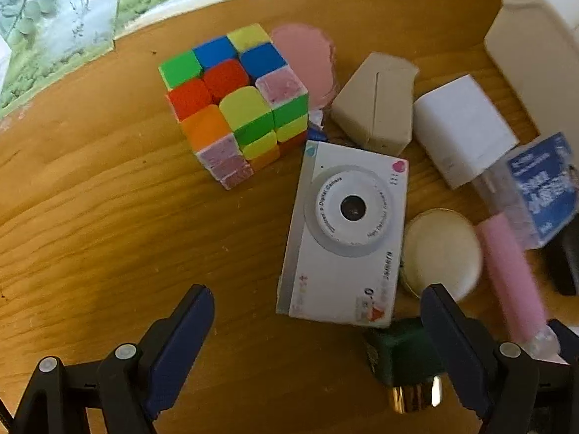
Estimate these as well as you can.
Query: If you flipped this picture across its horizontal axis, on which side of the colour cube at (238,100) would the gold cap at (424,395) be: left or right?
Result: right
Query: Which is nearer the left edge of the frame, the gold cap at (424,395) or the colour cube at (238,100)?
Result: the colour cube
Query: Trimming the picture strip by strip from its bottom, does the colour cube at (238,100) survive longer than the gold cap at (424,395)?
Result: yes
